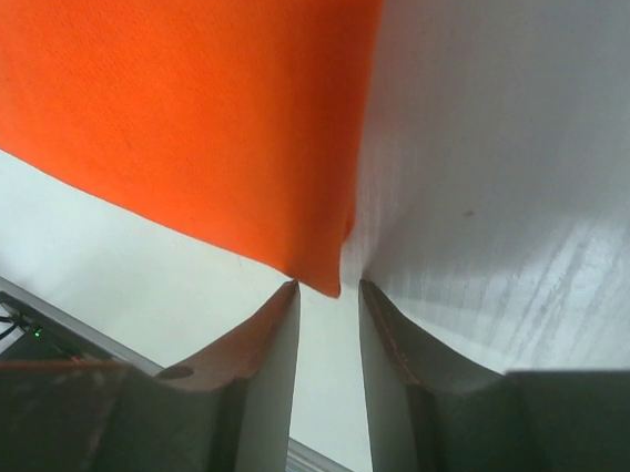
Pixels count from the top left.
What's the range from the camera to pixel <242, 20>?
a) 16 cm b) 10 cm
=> b)
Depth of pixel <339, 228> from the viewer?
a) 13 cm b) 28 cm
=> a)
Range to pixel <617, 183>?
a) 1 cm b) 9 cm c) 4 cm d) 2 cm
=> b)
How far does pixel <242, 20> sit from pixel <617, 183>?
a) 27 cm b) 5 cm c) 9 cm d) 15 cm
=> c)
